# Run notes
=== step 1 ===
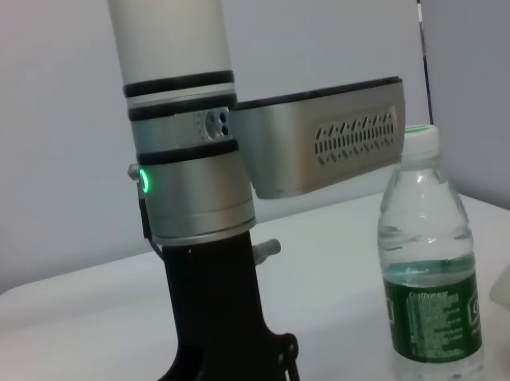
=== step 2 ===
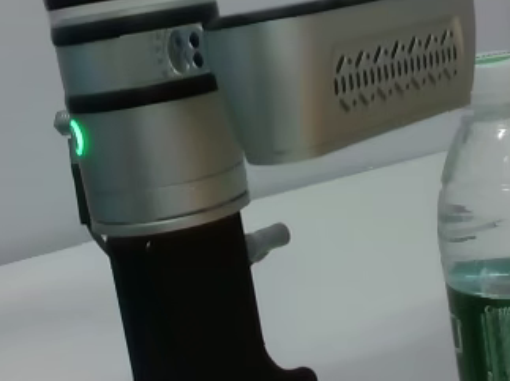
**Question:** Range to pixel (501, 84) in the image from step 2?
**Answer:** about 38 cm

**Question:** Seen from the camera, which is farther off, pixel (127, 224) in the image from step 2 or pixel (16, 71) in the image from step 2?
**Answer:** pixel (16, 71) in the image from step 2

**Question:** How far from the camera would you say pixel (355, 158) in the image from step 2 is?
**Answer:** about 89 cm

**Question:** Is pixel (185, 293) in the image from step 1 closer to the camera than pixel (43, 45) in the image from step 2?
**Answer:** yes

